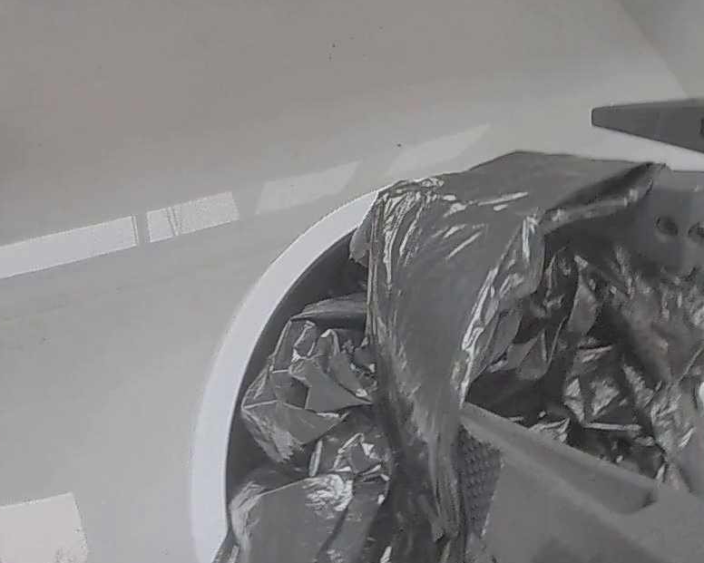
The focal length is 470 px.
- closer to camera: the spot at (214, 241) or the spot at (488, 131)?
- The spot at (214, 241)
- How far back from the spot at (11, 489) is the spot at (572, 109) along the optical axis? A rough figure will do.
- Around 335 mm
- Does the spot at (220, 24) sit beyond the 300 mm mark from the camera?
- Yes
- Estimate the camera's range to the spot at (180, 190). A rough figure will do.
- Around 416 mm
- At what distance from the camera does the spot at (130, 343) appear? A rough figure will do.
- Around 369 mm
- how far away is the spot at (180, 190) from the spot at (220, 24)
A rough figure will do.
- Around 227 mm
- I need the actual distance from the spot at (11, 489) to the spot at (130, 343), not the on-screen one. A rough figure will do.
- Around 159 mm
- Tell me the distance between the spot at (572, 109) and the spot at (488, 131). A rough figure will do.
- Around 169 mm
